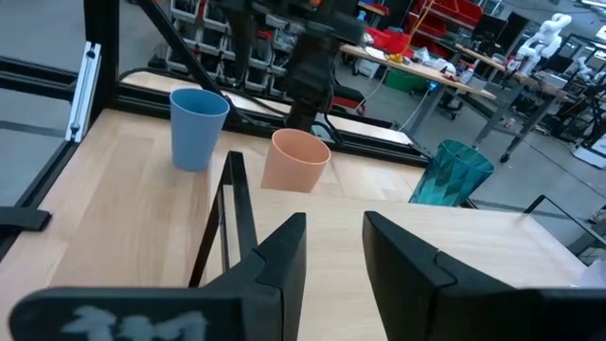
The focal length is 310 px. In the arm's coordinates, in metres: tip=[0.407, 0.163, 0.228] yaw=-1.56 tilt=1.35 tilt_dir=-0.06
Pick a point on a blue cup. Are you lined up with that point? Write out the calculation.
Blue cup: at (197, 128)
Going straight down, the gripper lands: below the image
Error right in the image ~ -0.119 m
Error up in the image ~ 0.298 m
Image right, in the arm's axes = (cos(yaw), sin(yaw)) = (cos(-1.56), sin(-1.56)) = (0.011, -1.000)
Image up, in the arm's axes = (-sin(yaw), cos(yaw)) = (1.000, 0.011)
Move = error right * image right + error up * image up = -0.119 * (0.011, -1.000) + 0.298 * (1.000, 0.011) = (0.297, 0.122) m
Target = tip + move = (0.407, 0.163) + (0.297, 0.122) = (0.704, 0.285) m
Distance to move = sqrt(0.297**2 + 0.122**2) = 0.321 m
Lined up (within 0.02 m)? 0.321 >= 0.02, so no
